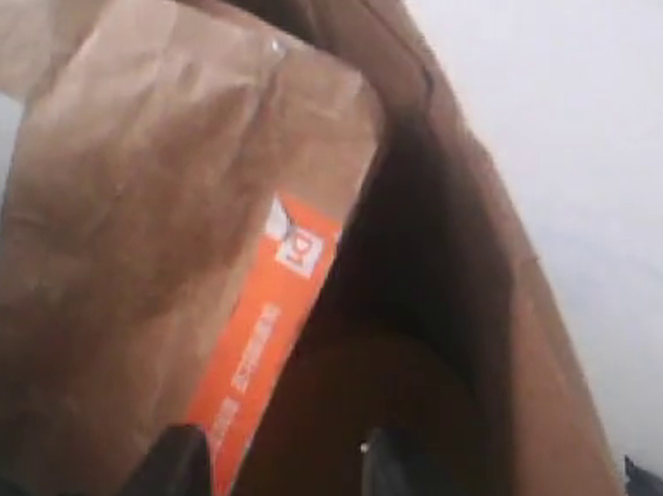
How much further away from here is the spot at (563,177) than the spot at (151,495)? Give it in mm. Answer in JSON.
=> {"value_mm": 363}
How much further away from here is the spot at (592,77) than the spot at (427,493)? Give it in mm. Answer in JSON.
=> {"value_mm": 378}
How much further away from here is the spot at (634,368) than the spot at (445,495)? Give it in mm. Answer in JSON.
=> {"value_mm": 322}
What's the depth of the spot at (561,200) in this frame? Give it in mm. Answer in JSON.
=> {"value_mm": 451}
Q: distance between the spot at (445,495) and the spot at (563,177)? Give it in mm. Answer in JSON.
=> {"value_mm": 376}
